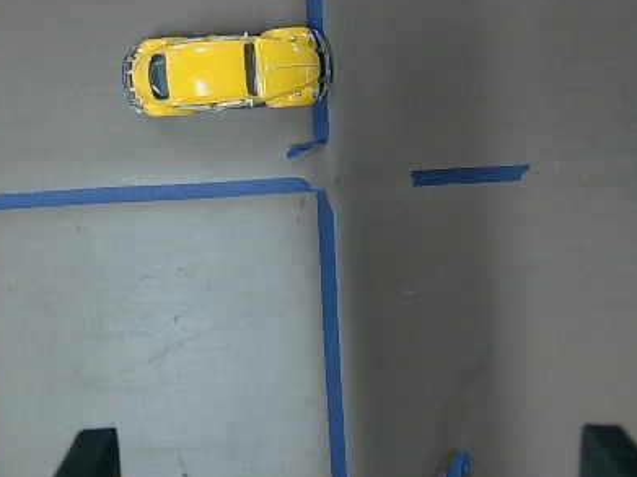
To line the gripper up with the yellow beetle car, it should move 2.2 centimeters left and 8.4 centimeters up.
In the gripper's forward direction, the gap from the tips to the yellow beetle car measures 29.7 centimeters.
